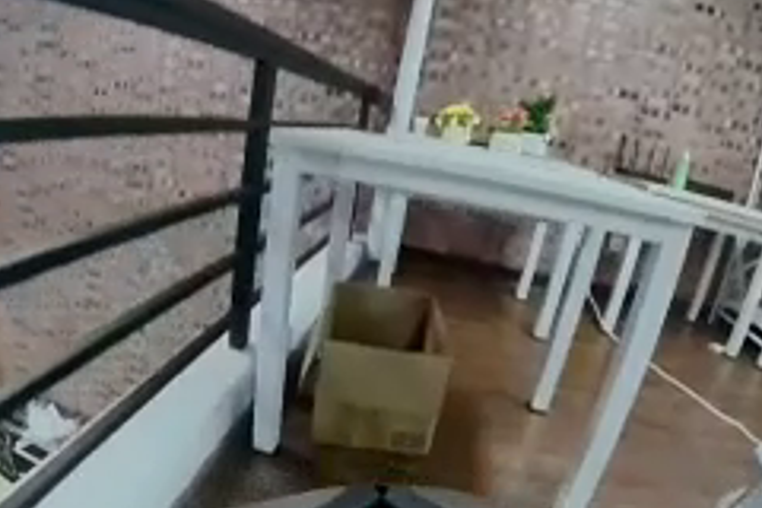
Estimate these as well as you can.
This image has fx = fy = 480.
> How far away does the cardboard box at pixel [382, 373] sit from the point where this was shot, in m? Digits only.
1.048
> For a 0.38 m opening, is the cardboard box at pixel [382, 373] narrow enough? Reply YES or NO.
YES
